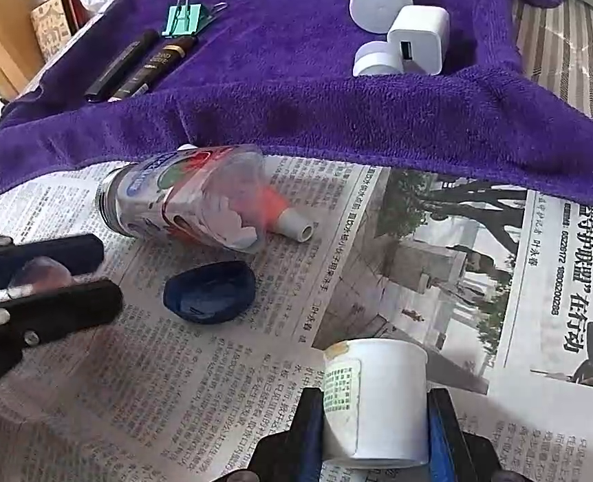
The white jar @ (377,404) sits 9.5 cm from the camera.
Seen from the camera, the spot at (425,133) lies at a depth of 15.1 cm.
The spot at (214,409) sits 13.6 cm from the camera.
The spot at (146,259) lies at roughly 18.5 cm from the camera.
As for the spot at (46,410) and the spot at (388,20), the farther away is the spot at (388,20).
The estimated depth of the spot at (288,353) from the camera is 14.0 cm.
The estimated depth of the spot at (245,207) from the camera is 14.8 cm.
